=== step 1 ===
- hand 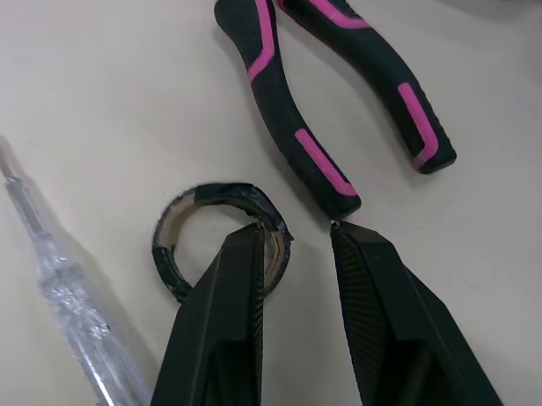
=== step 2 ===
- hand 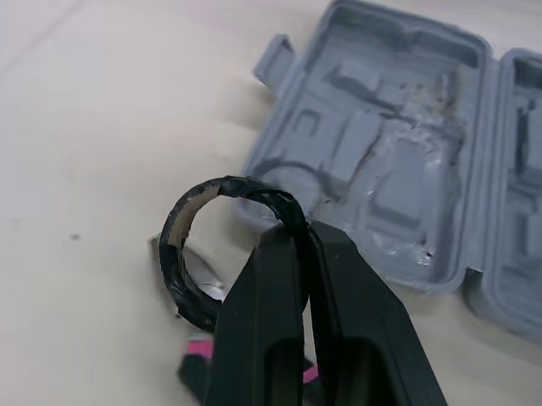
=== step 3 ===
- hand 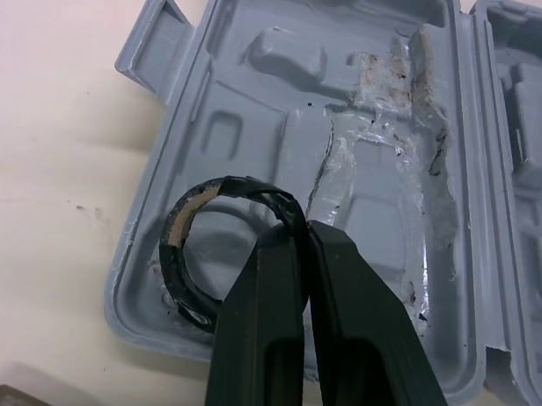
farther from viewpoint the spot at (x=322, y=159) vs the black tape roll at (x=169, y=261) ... The spot at (x=322, y=159).
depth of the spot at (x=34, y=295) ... 11 centimeters.
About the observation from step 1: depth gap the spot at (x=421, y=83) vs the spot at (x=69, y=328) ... 3 centimeters.
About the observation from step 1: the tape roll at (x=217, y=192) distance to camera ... 11 centimeters.
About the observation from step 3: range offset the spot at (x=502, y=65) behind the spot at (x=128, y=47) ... 6 centimeters.
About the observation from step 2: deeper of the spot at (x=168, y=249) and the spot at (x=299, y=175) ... The spot at (x=299, y=175).
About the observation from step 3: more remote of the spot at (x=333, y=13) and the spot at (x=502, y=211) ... The spot at (x=333, y=13).
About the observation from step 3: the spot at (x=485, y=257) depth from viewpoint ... 13 centimeters.
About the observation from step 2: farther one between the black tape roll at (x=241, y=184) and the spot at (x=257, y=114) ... The spot at (x=257, y=114).
